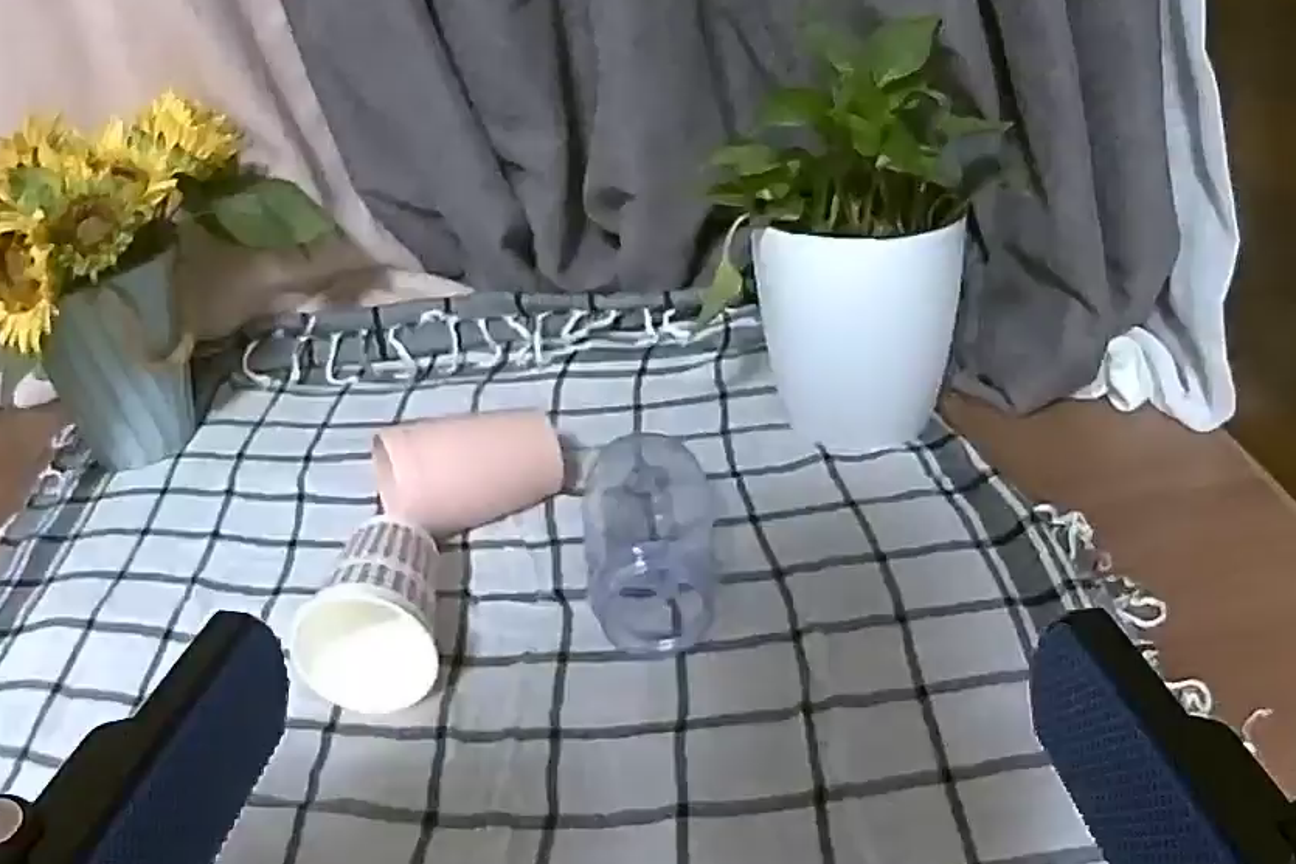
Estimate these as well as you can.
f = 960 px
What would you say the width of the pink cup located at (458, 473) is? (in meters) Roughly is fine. About 0.07m, judging by the image.
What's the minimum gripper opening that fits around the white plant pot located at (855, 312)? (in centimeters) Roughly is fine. It's about 12cm across.
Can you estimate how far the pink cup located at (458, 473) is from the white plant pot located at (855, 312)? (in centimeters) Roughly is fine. Approximately 26cm.
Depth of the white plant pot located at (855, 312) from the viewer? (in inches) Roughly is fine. 23in.
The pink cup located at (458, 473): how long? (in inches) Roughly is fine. My estimate is 5in.
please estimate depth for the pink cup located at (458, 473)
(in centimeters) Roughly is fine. Estimated at 55cm.
